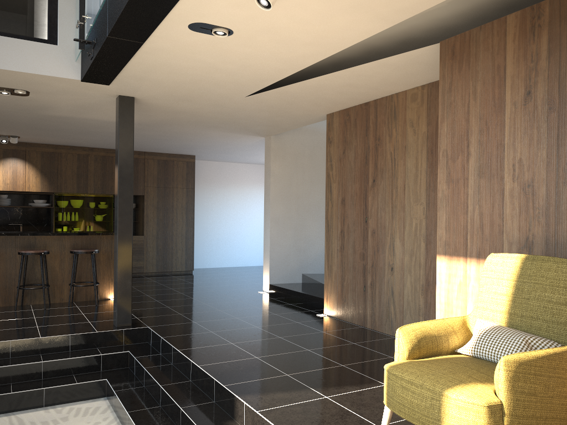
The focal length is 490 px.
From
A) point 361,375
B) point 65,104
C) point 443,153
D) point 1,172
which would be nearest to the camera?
point 443,153

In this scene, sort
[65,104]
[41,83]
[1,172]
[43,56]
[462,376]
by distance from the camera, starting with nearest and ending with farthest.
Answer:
1. [462,376]
2. [43,56]
3. [41,83]
4. [65,104]
5. [1,172]

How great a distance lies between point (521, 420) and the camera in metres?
2.27

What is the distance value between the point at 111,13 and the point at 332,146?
3.46m

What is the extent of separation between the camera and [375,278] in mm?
5699

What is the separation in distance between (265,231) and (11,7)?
2312 cm

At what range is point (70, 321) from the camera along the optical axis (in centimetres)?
595

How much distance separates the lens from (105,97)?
5822mm

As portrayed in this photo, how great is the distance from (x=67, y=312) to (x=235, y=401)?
3841 millimetres

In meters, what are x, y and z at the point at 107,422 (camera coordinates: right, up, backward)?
(-1.57, -1.81, -4.37)

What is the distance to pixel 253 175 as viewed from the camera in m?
13.0

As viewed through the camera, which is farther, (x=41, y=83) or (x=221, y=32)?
(x=41, y=83)

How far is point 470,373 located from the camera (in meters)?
2.51

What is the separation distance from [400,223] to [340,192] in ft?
3.84

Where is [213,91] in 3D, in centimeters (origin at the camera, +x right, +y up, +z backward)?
(-78, 142, -545)

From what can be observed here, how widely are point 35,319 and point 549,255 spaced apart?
570 centimetres

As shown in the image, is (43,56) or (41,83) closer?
(43,56)

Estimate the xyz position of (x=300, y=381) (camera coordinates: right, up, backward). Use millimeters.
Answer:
(134, -1289, -3895)

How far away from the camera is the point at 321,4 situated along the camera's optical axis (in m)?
3.19

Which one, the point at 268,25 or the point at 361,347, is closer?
the point at 268,25

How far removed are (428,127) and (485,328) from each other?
266 cm

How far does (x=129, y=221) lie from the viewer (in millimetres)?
5754

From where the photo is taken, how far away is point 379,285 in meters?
5.64
